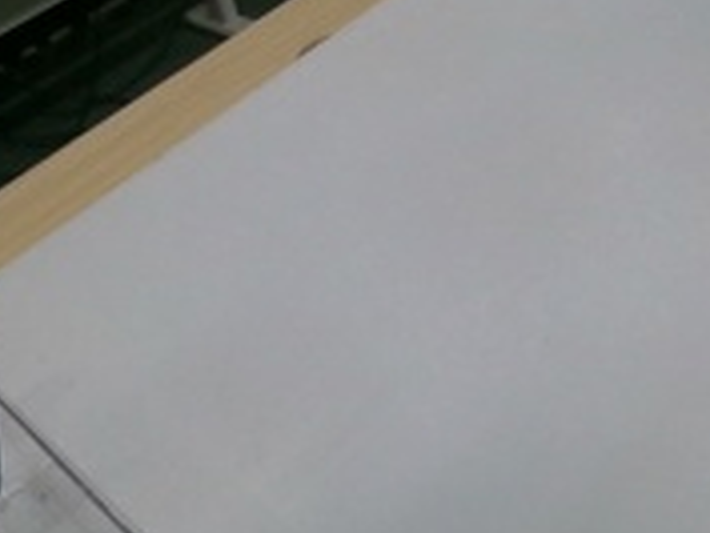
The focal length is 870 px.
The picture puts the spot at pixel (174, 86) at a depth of 573 millimetres.
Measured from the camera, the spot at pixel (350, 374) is 339 millimetres away.
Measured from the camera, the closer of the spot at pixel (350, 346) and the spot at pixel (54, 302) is the spot at pixel (350, 346).
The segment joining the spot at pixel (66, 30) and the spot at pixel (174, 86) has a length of 1685 millimetres.
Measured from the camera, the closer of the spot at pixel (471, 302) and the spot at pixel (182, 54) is the spot at pixel (471, 302).
